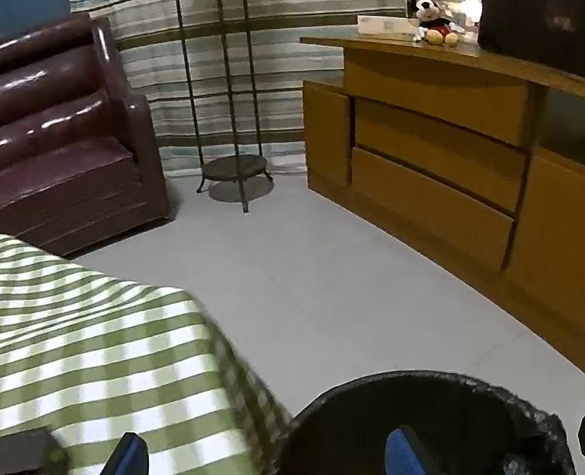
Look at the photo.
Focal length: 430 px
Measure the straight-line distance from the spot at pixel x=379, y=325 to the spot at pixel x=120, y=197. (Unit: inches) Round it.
It comes to 43 inches.
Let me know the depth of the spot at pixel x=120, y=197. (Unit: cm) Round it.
Approximately 156 centimetres.
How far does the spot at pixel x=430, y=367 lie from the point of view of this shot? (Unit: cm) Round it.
The depth is 97 centimetres.
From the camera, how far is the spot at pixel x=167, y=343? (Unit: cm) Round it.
It's 24 centimetres away.
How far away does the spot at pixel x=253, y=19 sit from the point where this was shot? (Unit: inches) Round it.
That's 69 inches.
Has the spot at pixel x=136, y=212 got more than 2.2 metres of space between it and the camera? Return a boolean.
false
